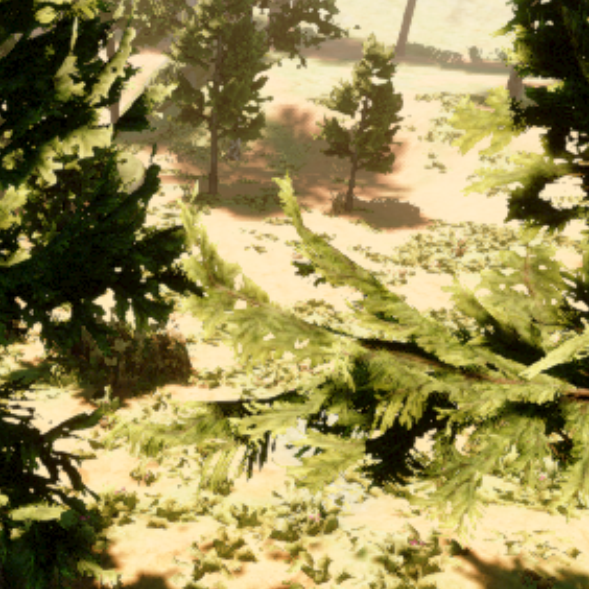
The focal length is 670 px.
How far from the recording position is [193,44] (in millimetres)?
24662

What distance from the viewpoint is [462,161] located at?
106 ft

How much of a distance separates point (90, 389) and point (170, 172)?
19496 mm

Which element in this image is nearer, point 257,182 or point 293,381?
point 293,381

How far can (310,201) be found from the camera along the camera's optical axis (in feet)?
91.9

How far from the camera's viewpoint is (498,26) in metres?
57.5

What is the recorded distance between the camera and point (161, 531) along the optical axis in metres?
8.41

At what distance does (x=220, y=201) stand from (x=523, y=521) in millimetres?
19743

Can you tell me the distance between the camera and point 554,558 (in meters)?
8.84

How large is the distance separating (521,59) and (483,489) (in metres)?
7.11

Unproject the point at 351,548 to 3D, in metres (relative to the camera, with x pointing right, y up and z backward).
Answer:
(0.61, -3.11, -8.38)

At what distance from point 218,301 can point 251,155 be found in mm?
31068

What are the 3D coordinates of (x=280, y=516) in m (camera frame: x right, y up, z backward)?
(-0.27, -3.09, -9.32)

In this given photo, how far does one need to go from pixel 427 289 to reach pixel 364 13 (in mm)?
45085

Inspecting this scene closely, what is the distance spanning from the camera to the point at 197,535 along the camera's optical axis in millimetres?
8414

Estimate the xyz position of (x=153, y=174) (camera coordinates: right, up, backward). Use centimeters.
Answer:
(-124, 102, -560)

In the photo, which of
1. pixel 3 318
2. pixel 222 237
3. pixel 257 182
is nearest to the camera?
pixel 3 318

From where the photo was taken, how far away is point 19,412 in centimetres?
1154

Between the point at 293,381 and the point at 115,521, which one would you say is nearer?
the point at 115,521

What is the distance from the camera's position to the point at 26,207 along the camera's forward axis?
43.0 ft

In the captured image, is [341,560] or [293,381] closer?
[341,560]

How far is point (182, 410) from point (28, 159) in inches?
87.3

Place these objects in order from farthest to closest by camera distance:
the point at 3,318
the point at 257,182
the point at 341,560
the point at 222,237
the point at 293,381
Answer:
the point at 257,182 > the point at 222,237 > the point at 293,381 > the point at 341,560 > the point at 3,318
